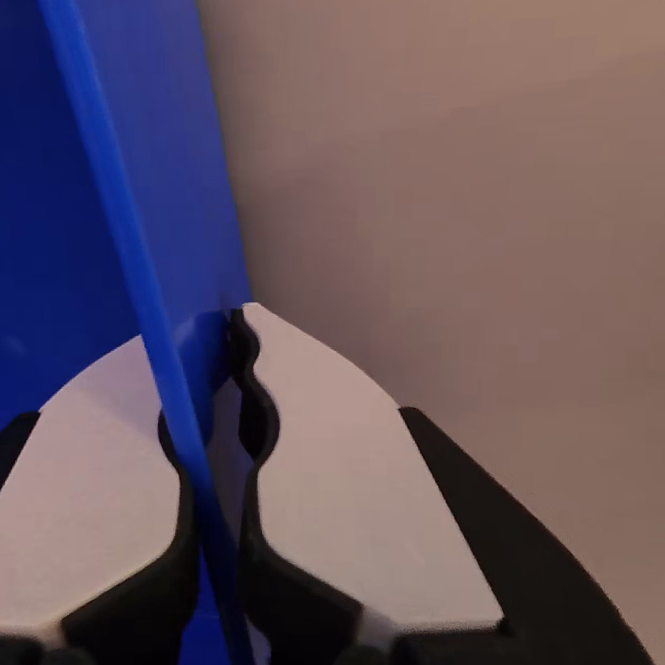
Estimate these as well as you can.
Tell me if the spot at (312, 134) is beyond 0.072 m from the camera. yep
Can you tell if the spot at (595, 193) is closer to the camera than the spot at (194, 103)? nope
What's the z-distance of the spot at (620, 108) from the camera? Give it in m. 0.167 m
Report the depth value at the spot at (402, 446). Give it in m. 0.092 m
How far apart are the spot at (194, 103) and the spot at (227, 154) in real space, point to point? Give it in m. 0.061 m
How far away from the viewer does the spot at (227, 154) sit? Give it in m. 0.186 m
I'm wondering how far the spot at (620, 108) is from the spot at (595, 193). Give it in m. 0.021 m
